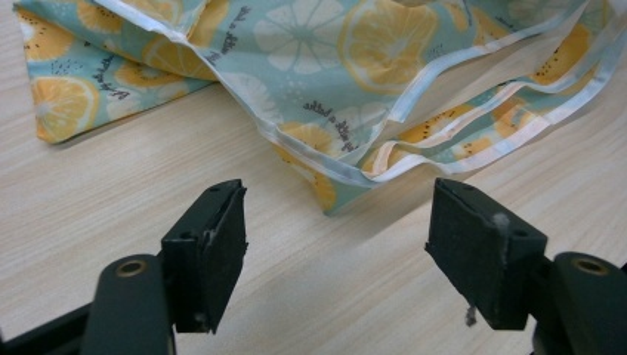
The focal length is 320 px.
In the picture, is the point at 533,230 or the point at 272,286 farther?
the point at 272,286

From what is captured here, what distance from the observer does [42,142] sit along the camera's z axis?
6.40 inches

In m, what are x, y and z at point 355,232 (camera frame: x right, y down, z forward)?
(0.019, 0.024, 0.143)

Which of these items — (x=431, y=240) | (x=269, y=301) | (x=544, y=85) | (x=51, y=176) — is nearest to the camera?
(x=431, y=240)

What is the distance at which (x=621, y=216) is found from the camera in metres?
0.15

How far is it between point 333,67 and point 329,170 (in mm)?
51

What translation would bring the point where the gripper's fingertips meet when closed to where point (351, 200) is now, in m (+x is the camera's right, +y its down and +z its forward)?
(0.007, 0.003, 0.030)

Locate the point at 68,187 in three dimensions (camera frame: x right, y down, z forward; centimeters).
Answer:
(-11.6, 0.4, 15.0)

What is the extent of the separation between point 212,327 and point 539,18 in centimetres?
24.6

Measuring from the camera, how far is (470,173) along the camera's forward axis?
15.9cm

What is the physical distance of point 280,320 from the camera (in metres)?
0.12

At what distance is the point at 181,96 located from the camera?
180 mm

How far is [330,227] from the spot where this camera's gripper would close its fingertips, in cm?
3.4

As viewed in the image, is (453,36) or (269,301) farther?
(453,36)

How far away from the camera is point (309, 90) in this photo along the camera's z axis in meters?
0.15

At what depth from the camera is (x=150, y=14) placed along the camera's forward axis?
146mm

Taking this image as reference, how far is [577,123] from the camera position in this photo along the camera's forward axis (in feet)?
0.58

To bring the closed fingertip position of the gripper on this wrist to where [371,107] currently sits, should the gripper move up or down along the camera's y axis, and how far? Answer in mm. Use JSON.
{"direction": "up", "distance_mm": 43}

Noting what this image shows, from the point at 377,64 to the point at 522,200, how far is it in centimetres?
9.6

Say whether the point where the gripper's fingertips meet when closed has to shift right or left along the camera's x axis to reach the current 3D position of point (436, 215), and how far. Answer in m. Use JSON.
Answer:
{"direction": "right", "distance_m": 0.026}

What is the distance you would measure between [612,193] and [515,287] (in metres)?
0.14

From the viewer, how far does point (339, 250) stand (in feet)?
0.45

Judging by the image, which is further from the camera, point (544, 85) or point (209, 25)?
point (544, 85)

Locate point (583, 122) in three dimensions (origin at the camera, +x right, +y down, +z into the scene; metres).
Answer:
(0.151, -0.031, 0.178)

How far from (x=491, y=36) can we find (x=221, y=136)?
6.84 inches

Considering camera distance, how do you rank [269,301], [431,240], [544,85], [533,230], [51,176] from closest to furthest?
[533,230] < [431,240] < [269,301] < [51,176] < [544,85]
